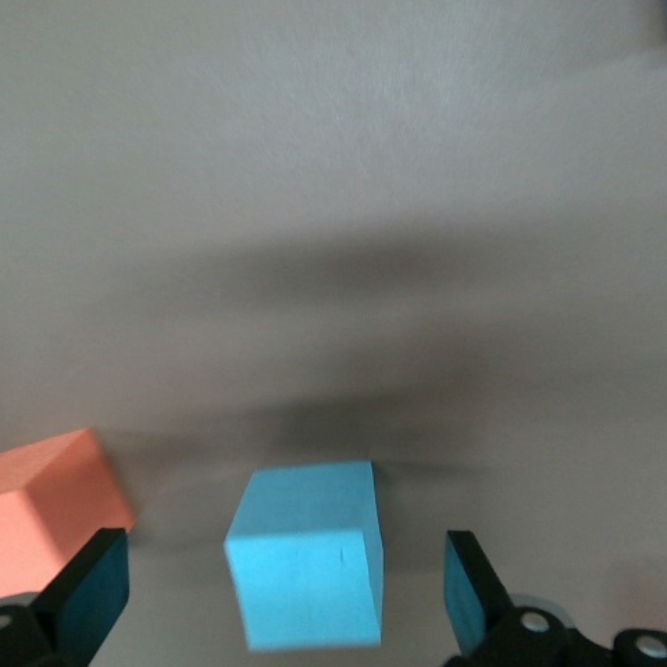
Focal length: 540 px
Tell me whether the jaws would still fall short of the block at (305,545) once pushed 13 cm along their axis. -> No.
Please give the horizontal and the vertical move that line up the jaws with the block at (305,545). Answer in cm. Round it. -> 0 cm right / 3 cm down.
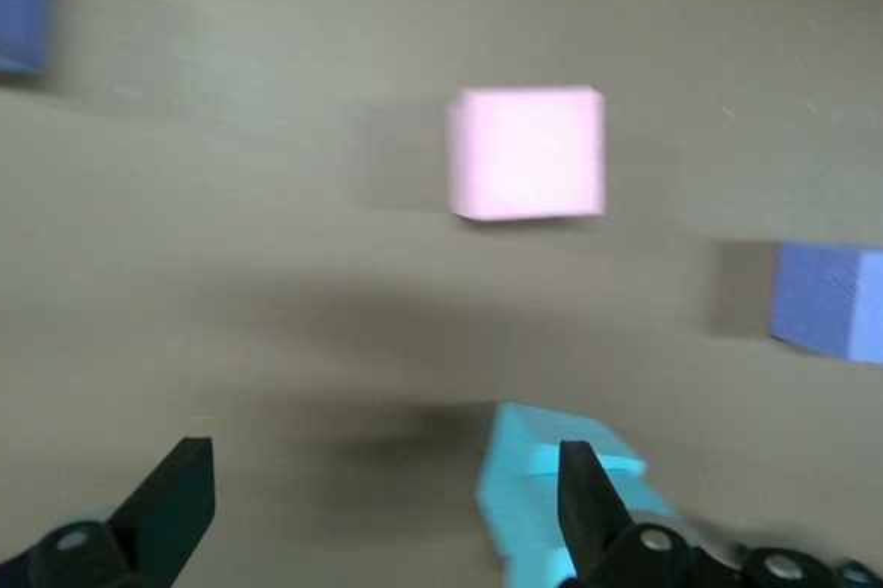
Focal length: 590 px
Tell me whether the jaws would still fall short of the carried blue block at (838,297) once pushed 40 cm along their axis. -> No.
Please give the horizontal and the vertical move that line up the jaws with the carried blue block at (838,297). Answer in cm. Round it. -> 23 cm right / 1 cm up.
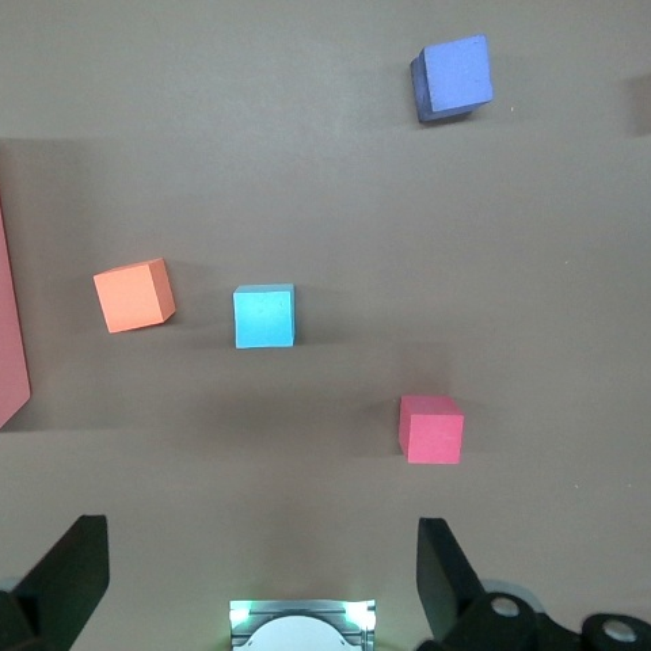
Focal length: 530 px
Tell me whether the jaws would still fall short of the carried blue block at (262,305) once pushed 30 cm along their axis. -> Yes.
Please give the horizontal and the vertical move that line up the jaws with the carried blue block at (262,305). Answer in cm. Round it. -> 3 cm left / 6 cm up.
